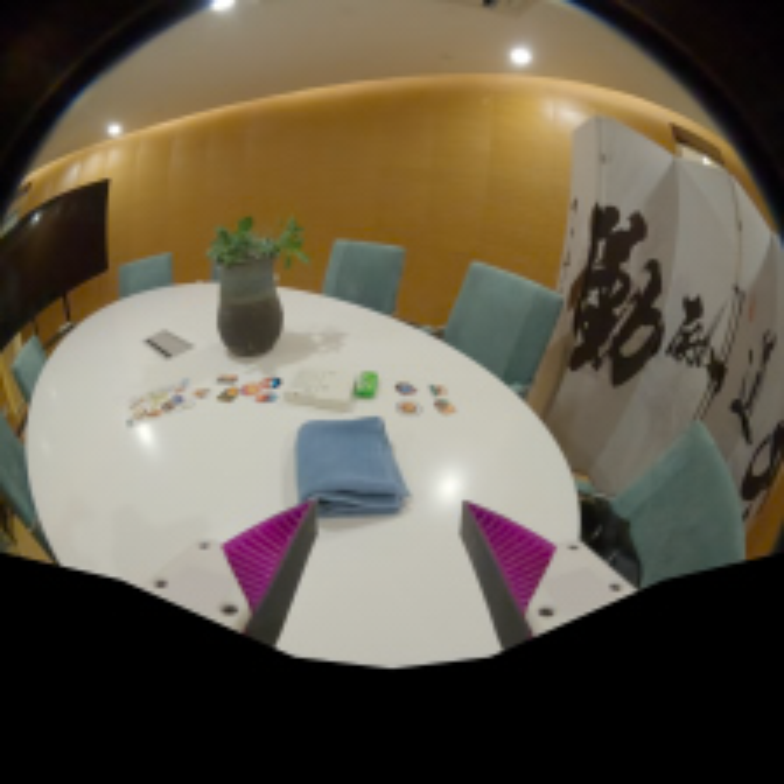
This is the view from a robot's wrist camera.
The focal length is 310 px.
Vertical direction in the photo, the green plant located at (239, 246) to the light-blue towel located at (351, 470): down.
For it to be horizontally centred in the picture, the green plant would have to travel to the right.
